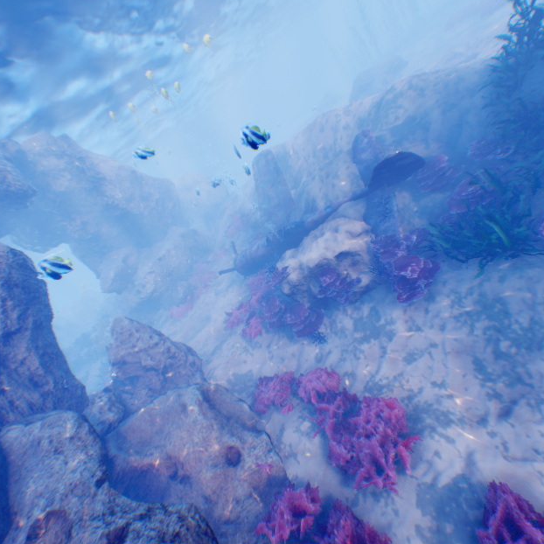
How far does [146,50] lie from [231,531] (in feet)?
78.4

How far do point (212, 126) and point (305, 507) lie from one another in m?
58.3

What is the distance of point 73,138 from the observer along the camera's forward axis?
802 inches

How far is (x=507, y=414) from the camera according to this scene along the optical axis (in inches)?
222

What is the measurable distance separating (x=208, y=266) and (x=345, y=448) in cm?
1718

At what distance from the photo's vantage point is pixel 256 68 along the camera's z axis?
6204 centimetres

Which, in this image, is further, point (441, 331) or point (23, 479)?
point (441, 331)

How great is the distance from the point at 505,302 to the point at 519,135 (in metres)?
5.21

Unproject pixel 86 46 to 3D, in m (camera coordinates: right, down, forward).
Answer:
(-8.75, -10.60, 13.18)

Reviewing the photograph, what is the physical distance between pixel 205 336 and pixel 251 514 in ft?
31.5

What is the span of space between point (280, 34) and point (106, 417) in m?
62.1

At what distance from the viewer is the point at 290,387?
9421mm

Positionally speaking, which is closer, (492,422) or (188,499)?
(492,422)

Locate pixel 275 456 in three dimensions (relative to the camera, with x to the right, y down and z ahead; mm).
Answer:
(78, 4672, 7101)

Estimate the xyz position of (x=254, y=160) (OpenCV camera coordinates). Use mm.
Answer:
(-1070, -6996, 17563)

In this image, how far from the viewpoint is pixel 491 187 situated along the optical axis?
8219mm

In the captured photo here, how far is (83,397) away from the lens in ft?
28.7

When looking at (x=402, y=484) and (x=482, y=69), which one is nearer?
(x=402, y=484)

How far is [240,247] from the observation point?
2134 centimetres

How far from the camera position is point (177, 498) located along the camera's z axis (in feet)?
22.2

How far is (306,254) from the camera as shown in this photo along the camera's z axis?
1098 centimetres

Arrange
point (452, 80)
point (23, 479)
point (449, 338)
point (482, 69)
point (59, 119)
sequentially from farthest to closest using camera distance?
point (59, 119)
point (452, 80)
point (482, 69)
point (449, 338)
point (23, 479)

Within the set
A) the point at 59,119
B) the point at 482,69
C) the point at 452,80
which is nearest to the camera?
the point at 482,69
